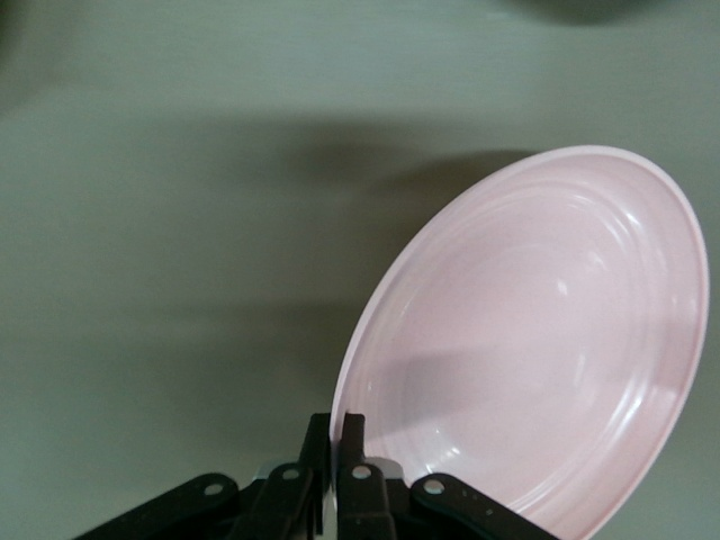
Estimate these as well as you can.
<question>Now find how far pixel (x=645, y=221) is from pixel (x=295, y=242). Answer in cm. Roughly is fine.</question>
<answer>16 cm</answer>
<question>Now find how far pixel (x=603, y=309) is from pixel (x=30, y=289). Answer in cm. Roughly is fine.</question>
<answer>30 cm</answer>
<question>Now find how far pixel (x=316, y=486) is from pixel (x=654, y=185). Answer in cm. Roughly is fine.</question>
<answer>17 cm</answer>
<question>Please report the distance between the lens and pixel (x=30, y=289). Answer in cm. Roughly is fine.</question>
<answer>24 cm</answer>
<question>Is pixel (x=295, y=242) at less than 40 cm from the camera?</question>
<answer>yes</answer>
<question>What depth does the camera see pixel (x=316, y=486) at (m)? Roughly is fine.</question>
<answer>0.13 m</answer>
